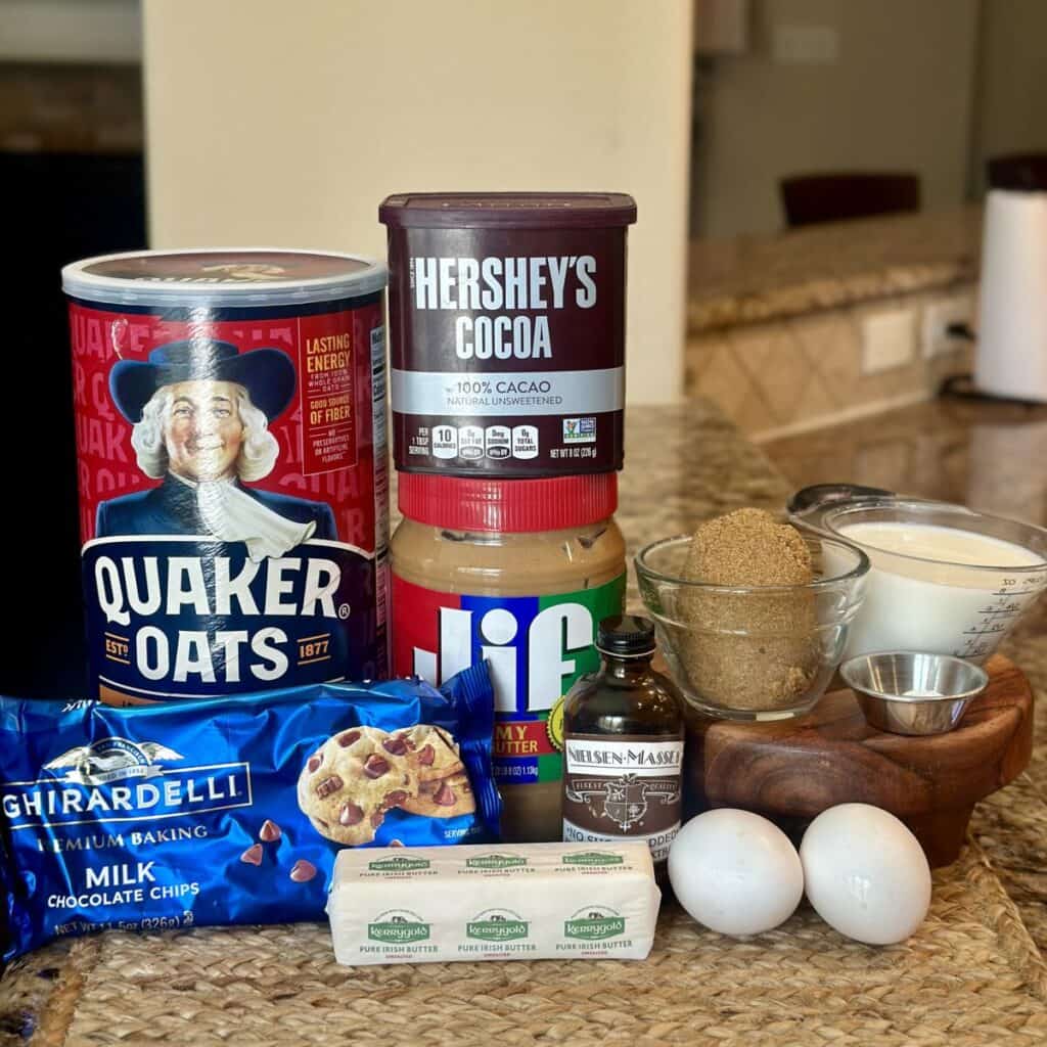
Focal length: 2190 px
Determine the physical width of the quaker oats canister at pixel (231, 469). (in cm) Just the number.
12.1
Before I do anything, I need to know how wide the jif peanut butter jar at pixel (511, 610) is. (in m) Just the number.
0.094
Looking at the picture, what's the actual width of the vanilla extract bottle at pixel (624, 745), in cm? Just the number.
4.7
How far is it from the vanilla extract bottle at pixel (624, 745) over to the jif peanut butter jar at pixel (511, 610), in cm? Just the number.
7.1
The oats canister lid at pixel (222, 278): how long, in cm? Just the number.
13.1
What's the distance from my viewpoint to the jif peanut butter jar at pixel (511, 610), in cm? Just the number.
88.3
